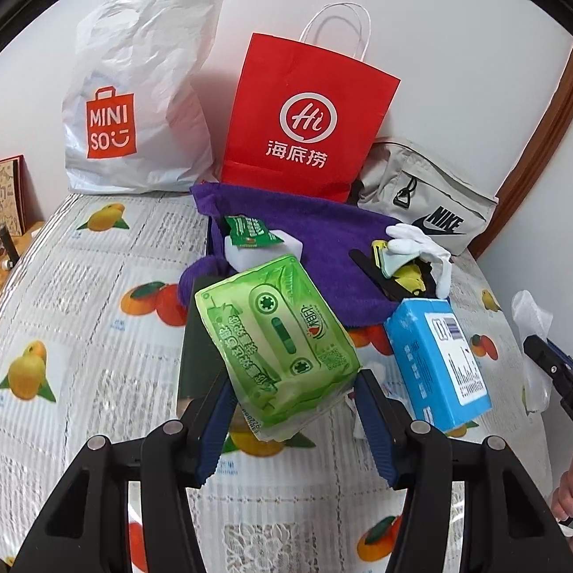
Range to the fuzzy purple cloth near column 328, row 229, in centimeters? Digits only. 42.6
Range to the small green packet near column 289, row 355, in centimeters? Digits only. 11.2
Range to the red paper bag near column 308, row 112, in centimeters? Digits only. 32.6
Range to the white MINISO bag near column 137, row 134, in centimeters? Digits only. 24.9
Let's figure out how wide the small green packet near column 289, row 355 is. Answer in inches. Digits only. 2.1
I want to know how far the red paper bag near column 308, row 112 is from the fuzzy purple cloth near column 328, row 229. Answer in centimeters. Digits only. 19.4
